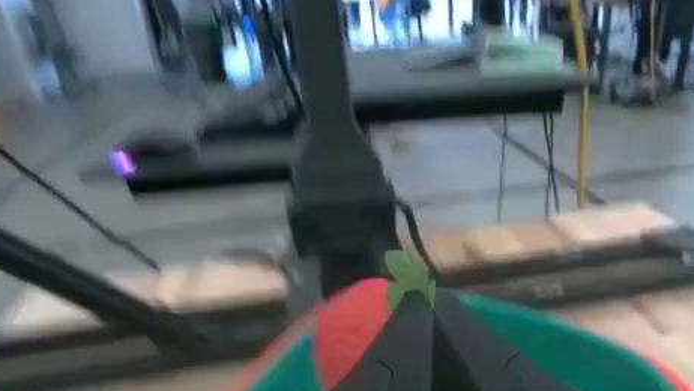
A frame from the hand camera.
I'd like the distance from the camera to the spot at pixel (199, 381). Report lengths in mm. The camera is 406 millimeters from the spot at pixel (199, 381).
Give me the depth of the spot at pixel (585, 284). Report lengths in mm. The spot at pixel (585, 284) sits about 445 millimeters away.
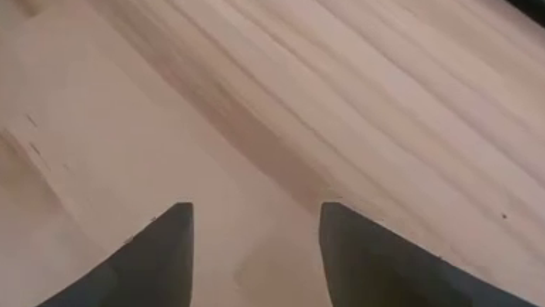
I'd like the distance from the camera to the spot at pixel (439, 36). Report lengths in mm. The camera is 398 millimeters from the spot at pixel (439, 36).
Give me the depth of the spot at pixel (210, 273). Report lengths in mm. The spot at pixel (210, 273) sits about 286 millimeters away.
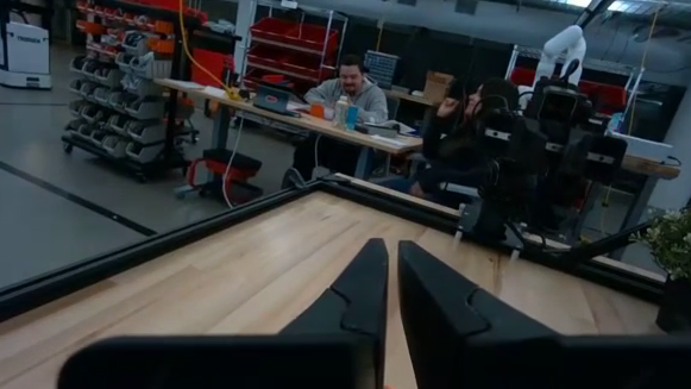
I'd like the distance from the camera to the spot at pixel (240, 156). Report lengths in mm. The camera is 3032 millimeters from the spot at pixel (240, 156).
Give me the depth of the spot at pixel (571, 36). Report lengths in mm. The spot at pixel (571, 36) sits about 2141 millimeters away.
